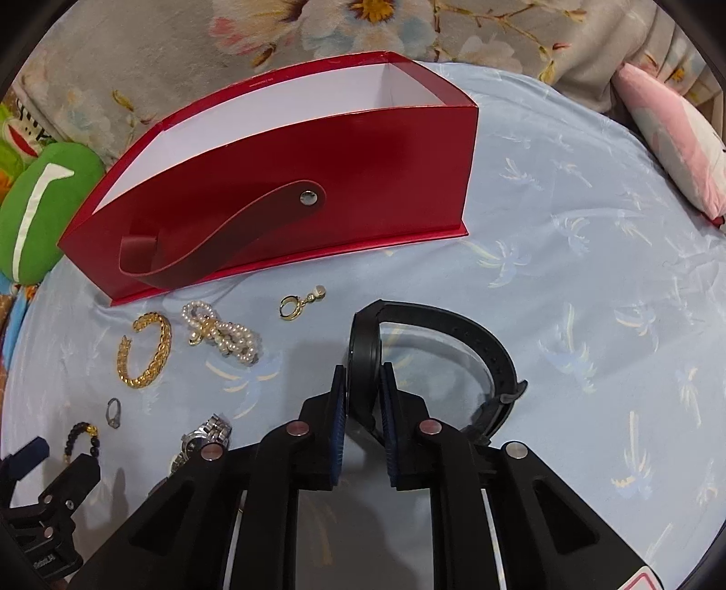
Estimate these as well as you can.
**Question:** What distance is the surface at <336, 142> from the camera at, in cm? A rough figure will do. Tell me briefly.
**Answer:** In this image, the depth of the surface at <336, 142> is roughly 12cm.

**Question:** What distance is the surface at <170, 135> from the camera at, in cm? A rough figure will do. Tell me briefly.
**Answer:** In this image, the depth of the surface at <170, 135> is roughly 27cm.

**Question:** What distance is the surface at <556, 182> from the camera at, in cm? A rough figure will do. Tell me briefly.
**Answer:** In this image, the depth of the surface at <556, 182> is roughly 21cm.

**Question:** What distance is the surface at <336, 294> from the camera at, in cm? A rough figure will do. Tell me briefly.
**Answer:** In this image, the depth of the surface at <336, 294> is roughly 17cm.

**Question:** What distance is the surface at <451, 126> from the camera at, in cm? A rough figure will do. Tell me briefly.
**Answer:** In this image, the depth of the surface at <451, 126> is roughly 12cm.

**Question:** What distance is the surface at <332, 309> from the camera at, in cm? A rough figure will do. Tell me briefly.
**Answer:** In this image, the depth of the surface at <332, 309> is roughly 16cm.

